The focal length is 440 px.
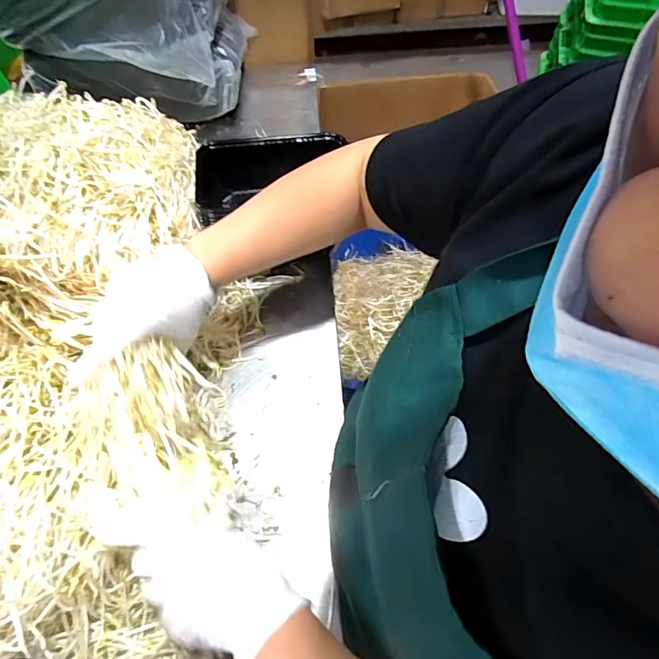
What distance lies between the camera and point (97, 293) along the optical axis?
0.437 metres

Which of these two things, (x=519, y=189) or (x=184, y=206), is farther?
(x=184, y=206)

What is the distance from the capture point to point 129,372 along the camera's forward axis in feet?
1.157

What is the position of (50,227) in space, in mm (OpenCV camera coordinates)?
(-270, -99, 403)

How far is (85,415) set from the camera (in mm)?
419

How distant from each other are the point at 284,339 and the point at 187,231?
0.551ft

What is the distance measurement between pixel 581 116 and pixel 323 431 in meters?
0.353

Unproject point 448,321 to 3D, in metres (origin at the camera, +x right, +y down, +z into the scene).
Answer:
(0.063, -0.005, 0.240)

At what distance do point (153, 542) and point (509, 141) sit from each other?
357 mm

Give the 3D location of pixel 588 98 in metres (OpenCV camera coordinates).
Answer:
(0.125, -0.113, 0.215)

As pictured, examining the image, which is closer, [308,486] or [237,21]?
[308,486]

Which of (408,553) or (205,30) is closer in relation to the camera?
(408,553)

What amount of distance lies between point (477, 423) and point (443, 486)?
0.034m

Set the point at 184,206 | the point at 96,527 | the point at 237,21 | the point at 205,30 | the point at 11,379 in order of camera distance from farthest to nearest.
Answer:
the point at 237,21 → the point at 205,30 → the point at 184,206 → the point at 11,379 → the point at 96,527

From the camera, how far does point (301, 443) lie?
0.461 meters

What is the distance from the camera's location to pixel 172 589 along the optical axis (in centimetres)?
31.3

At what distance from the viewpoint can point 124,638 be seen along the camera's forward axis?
0.363 meters

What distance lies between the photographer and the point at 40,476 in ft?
1.235

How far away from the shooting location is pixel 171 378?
364mm

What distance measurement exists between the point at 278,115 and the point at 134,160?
35.0cm

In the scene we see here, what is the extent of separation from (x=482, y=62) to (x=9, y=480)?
266.8 cm

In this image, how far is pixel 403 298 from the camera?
0.860 meters

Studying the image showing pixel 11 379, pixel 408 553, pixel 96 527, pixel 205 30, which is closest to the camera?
pixel 408 553
